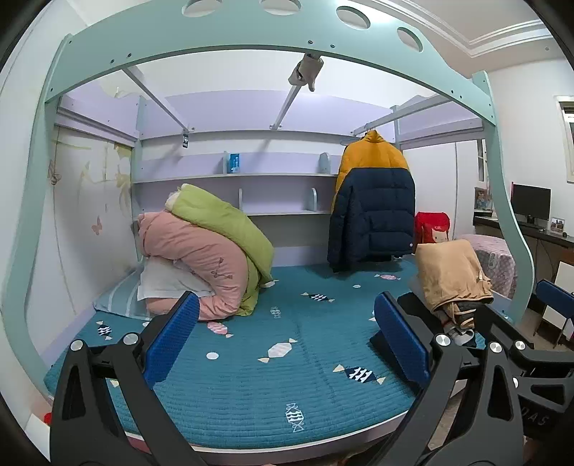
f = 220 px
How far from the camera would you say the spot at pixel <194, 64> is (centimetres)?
Approximately 107.9cm.
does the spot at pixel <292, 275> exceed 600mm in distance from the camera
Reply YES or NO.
YES.
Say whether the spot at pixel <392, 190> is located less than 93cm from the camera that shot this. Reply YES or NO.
NO.
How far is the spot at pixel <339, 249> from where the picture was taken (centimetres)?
That's 122.8cm.
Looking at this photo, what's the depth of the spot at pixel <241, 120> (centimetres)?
Roughly 123.8cm.
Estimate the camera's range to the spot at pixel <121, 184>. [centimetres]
Maybe 100.8cm.
